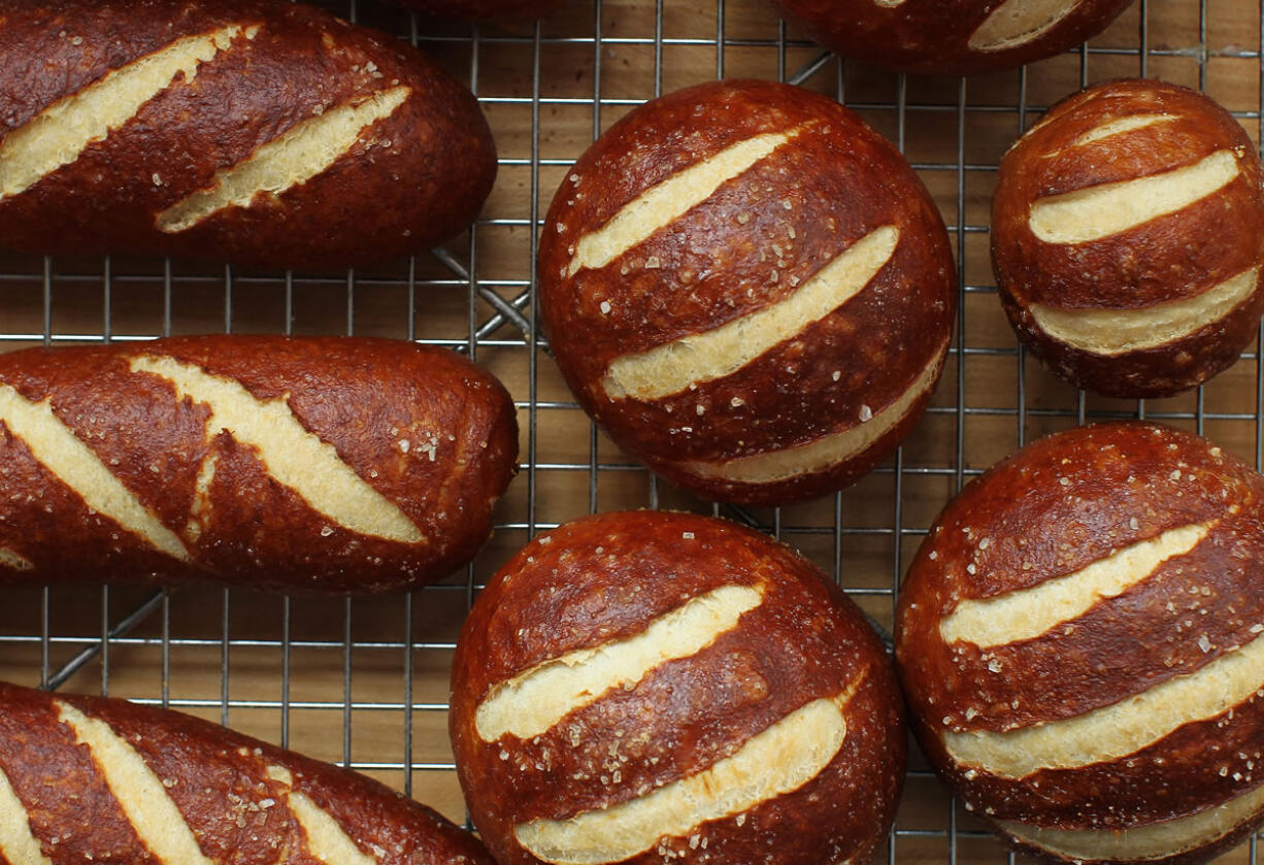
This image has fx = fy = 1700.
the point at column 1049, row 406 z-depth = 15.9 inches
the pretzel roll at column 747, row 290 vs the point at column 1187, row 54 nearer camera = The pretzel roll at column 747, row 290
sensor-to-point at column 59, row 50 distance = 14.5 inches
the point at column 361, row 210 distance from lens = 14.8 inches
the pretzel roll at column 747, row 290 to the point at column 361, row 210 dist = 3.6 inches
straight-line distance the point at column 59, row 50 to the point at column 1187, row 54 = 10.1 inches
